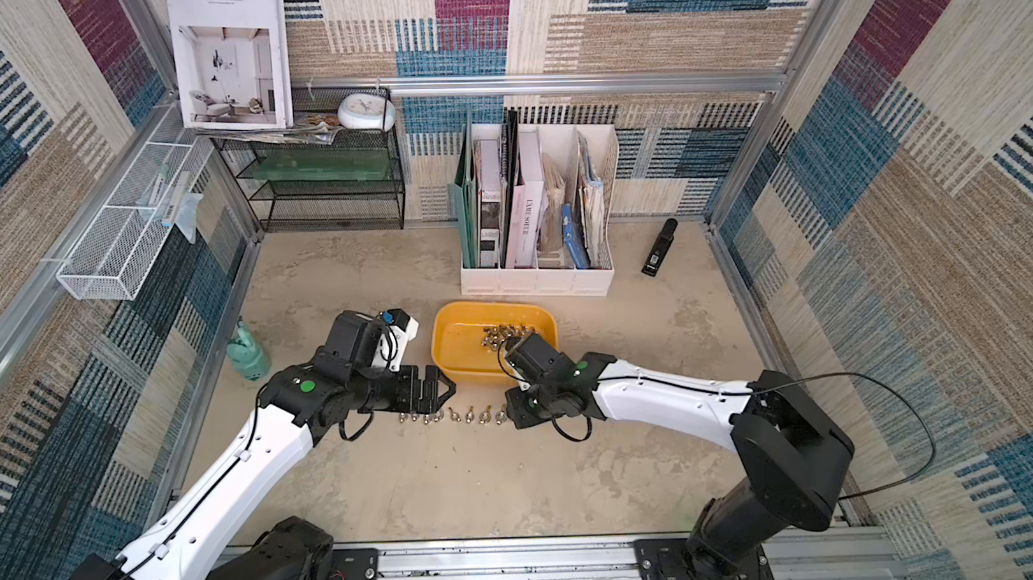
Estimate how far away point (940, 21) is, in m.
0.665
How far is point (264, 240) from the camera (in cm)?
121.1
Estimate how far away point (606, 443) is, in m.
0.881
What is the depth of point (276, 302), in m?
1.101
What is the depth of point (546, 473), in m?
0.852
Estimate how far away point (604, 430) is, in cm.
89.8
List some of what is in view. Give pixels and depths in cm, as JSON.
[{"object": "black wire mesh shelf", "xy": [346, 183], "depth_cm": 116.2}, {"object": "green folder", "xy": [465, 183], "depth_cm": 85.6}, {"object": "white round alarm clock", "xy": [357, 111], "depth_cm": 90.9}, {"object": "blue booklet", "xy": [574, 242], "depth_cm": 98.8}, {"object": "black stapler", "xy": [661, 250], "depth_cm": 112.1}, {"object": "green spray bottle", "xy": [253, 362], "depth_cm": 92.8}]
